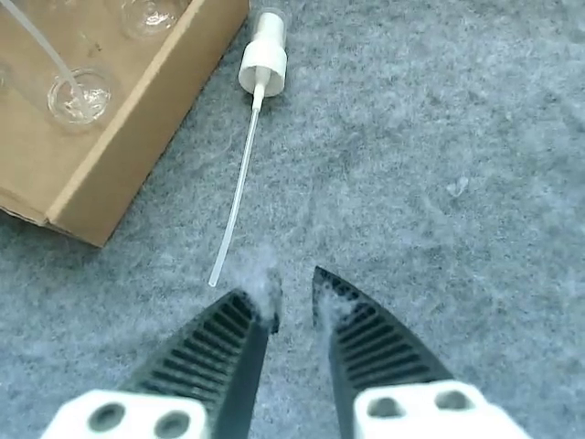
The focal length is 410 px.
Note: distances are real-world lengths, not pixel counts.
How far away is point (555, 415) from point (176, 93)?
0.21 metres

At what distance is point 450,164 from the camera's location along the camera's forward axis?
0.646ft

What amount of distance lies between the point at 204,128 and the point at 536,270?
168 millimetres

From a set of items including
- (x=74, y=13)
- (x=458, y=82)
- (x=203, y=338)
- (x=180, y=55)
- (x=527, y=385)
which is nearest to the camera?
(x=203, y=338)

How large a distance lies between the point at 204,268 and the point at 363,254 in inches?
2.85

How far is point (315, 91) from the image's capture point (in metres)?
0.21

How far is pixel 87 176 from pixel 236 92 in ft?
0.30

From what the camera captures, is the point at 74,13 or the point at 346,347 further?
the point at 74,13

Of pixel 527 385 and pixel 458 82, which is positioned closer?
pixel 527 385

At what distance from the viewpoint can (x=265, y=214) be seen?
195 mm

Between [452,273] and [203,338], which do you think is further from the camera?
[452,273]

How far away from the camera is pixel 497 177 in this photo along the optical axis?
0.19 metres

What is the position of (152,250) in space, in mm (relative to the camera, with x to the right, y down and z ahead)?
(-65, 15, 193)

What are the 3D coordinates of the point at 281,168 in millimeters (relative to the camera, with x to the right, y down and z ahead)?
(-6, -24, 202)

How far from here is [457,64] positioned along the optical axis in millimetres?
214

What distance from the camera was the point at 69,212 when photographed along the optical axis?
0.524 ft

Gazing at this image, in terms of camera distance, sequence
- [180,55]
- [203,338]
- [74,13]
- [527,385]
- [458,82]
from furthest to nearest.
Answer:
[74,13], [458,82], [180,55], [527,385], [203,338]

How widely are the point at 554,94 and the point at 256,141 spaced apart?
150mm

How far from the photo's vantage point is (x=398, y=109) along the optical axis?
0.21m

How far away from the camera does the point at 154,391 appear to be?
0.08 m

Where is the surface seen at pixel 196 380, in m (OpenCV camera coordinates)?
(-0.020, 0.034, 0.088)

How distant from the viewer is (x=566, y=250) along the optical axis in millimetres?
181

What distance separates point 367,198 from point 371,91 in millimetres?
59
